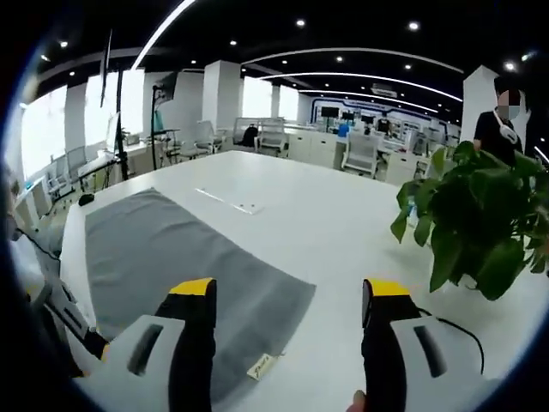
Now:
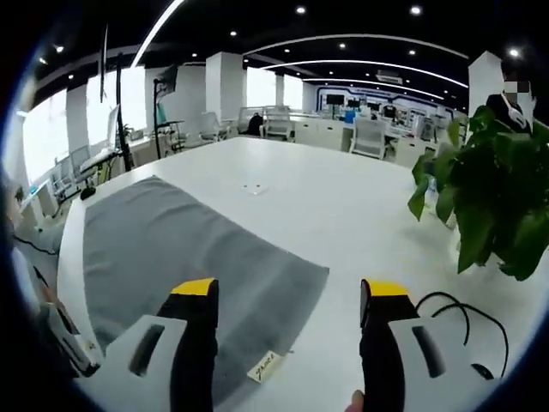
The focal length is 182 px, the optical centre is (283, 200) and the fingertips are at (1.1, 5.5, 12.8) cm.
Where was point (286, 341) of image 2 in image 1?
[278, 346]
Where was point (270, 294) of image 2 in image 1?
[264, 307]
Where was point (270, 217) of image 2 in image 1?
[264, 237]
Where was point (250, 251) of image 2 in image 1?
[246, 269]
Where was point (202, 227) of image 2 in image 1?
[202, 244]
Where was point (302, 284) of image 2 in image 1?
[291, 299]
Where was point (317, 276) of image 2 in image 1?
[305, 292]
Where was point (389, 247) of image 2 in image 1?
[371, 267]
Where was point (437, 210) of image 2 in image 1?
[414, 236]
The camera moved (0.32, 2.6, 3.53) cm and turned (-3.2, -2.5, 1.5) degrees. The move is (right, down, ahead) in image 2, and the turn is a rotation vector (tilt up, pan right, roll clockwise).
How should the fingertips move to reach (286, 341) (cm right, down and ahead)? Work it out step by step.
Same point in image 1: (278, 346)
Lens distortion: too large to triangulate
Depth: about 15.2 cm
Right of the camera: about 0.3 cm
Down from the camera: about 15.1 cm
From the fingertips = (right, down, depth) - fingertips = (0.3, 15.1, 15.2) - (1.1, 5.5, 12.8) = (-0.8, 9.6, 2.4) cm
Would closing now pinch that exact spot? no
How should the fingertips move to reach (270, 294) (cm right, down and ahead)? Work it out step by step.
Same point in image 1: (264, 307)
Lens distortion: too large to triangulate
Depth: about 20.7 cm
Right of the camera: about -1.7 cm
Down from the camera: about 11.9 cm
From the fingertips = (right, down, depth) - fingertips = (-1.7, 11.9, 20.7) - (1.1, 5.5, 12.8) = (-2.8, 6.4, 7.9) cm
Would closing now pinch that exact spot? no
